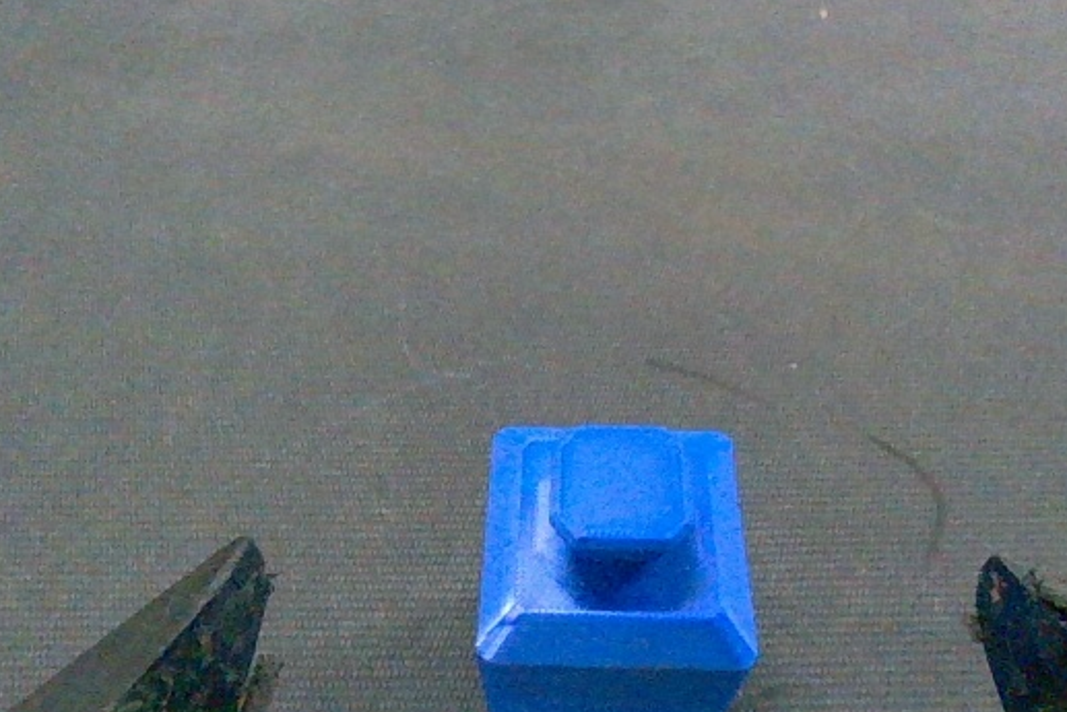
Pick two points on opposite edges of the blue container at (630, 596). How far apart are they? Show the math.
True span: about 4.3 cm
Edges: (481, 596), (750, 596)
Span in the image = 750 - 481 = 269 px
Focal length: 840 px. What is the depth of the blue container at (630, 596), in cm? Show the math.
Distance = focal length * true span / span in the image = 840 * 4.3 / 269 = 13.4 cm
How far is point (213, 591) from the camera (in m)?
0.088
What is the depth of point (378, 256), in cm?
29.3
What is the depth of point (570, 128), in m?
0.351
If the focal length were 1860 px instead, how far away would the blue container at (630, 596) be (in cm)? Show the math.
Distance = focal length * true span / span in the image = 1860 * 4.3 / 269 = 29.7 cm
